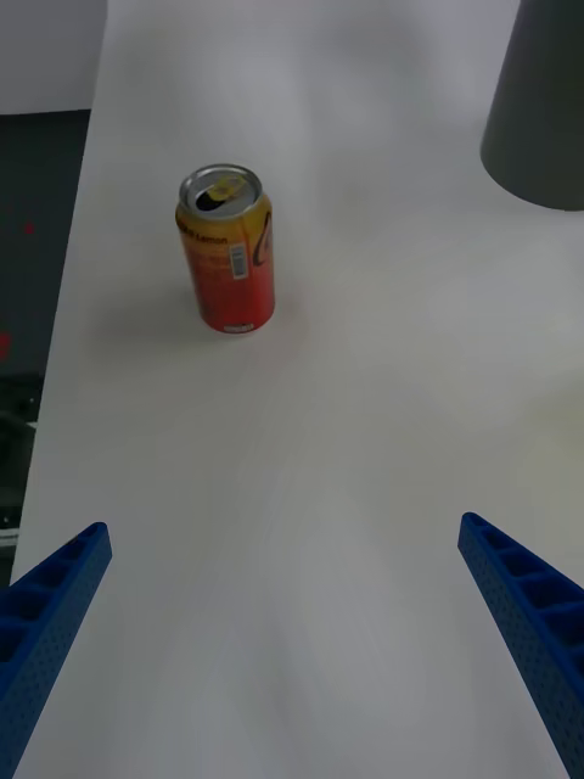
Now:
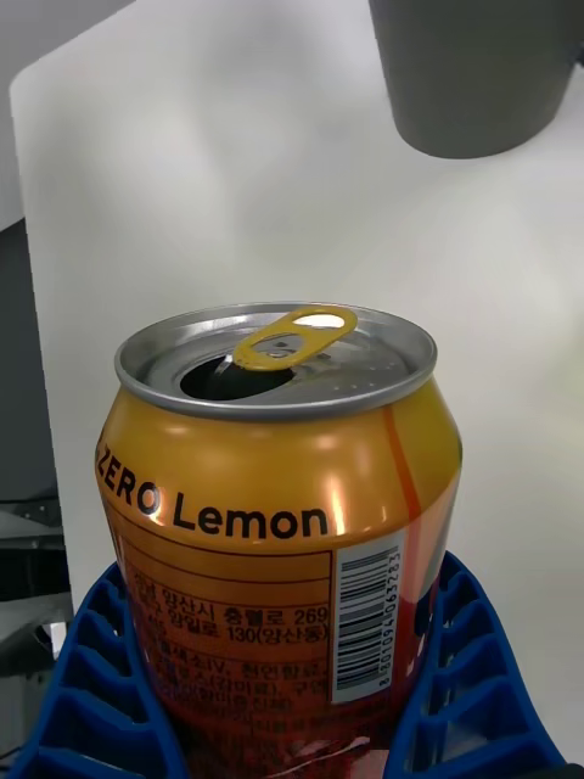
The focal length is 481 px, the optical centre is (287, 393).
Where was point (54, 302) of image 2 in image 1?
[104, 169]
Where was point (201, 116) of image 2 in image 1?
[305, 69]
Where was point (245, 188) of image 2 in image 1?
[329, 145]
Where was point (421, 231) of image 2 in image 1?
[481, 243]
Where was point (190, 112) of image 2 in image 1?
[295, 62]
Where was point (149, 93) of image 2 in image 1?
[259, 29]
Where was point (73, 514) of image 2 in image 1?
[64, 367]
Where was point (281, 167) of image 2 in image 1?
[369, 142]
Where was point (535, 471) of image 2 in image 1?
[529, 471]
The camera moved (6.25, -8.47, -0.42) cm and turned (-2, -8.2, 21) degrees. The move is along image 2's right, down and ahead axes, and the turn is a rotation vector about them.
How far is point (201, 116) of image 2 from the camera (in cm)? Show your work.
Match in image 1: (305, 69)
Lens distortion: small
Corrected for the turn = (305, 69) rotated by (2, 8.2, -21) degrees = (250, 48)
Shift in y = 48 - 116 = -68 px
Pixels from centre = 48 - 393 = -345 px
Depth = (focal length * move down - pixels from centre * move ahead) / shift = (481 * (-8.47) - (-345) * (-0.42)) / (-68) = (-4074.07 - 144.9) / (-68) = -4218.97 / (-68) = 62.0 cm
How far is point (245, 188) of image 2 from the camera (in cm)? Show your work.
Match in image 1: (329, 145)
Lens distortion: small
Corrected for the turn = (329, 145) rotated by (2, 8.2, -21) degrees = (301, 110)
Shift in y = 110 - 188 = -78 px
Pixels from centre = 110 - 393 = -283 px
Depth = (focal length * move down - pixels from centre * move ahead) / shift = (481 * (-8.47) - (-283) * (-0.42)) / (-78) = (-4074.07 - 118.86) / (-78) = -4192.93 / (-78) = 53.8 cm
